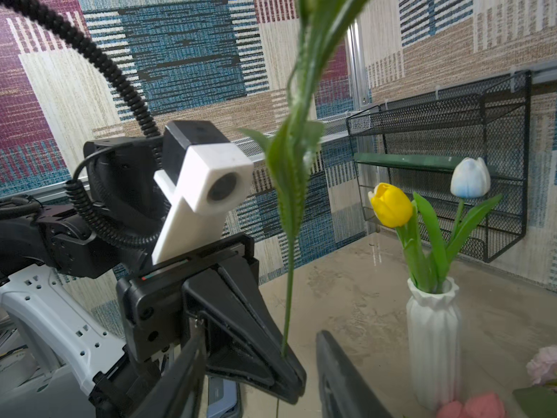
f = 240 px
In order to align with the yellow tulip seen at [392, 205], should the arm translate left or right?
right
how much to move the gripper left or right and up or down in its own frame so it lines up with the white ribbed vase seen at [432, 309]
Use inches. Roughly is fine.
right 8 inches and down 6 inches
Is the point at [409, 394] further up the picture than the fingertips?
no
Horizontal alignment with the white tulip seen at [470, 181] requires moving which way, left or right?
right
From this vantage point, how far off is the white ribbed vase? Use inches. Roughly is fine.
around 12 inches
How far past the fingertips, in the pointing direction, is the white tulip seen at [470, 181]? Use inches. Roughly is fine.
around 8 inches
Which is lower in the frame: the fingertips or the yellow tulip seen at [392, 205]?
the fingertips
